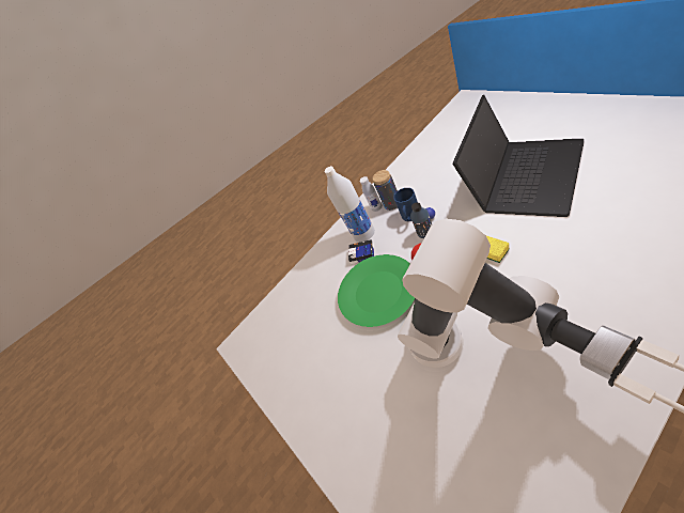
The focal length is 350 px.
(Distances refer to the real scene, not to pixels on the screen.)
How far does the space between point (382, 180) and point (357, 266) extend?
1.043 feet

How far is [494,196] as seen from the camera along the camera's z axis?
1150 millimetres

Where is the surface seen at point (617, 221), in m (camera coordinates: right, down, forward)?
(0.743, -0.094, 0.938)

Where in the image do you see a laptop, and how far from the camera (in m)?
[516, 169], 1.180 m

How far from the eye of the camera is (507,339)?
757 mm

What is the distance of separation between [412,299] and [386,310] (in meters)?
0.087

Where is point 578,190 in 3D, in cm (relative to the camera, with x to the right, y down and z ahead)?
(71.2, -19.8, 104.5)

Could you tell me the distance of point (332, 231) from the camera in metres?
1.393

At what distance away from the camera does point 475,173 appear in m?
1.098

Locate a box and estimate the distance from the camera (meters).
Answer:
(360,251), 1.220 meters

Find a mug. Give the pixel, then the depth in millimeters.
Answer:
[405,205], 1192 millimeters

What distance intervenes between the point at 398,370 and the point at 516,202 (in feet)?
2.110

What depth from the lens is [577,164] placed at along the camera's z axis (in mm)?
1092

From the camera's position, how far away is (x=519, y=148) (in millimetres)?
1236

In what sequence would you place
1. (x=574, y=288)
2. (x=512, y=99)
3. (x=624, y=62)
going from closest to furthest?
1. (x=574, y=288)
2. (x=624, y=62)
3. (x=512, y=99)

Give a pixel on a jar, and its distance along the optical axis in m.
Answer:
[385, 188], 1.242 m

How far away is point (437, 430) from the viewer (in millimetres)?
807

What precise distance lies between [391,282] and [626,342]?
2.017 ft

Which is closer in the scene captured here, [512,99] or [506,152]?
[506,152]

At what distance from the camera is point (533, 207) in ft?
3.473
